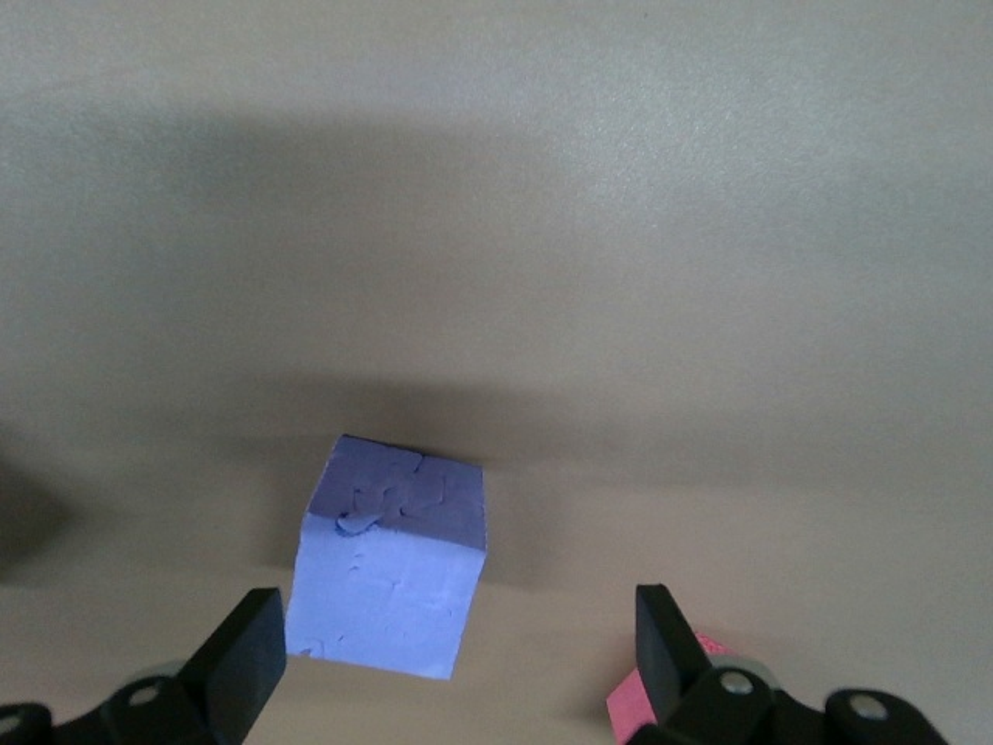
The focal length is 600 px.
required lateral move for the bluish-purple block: left
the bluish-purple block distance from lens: 8 inches
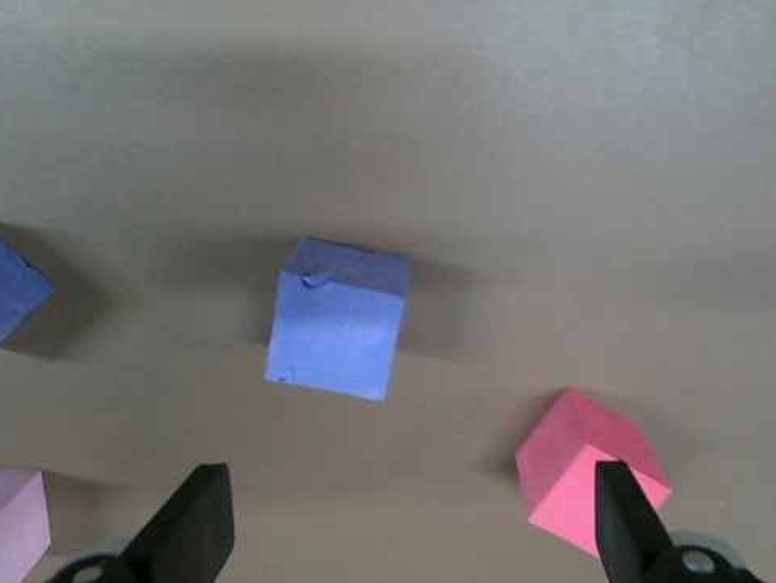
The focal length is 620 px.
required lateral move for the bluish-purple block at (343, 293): left
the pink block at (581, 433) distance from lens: 14 inches
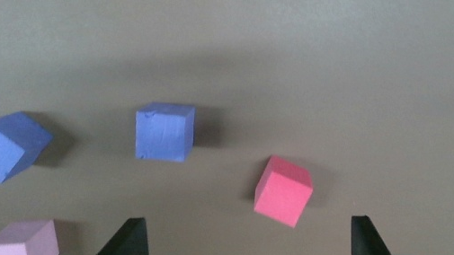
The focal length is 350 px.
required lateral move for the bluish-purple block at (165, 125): left
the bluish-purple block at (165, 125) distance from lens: 17 inches
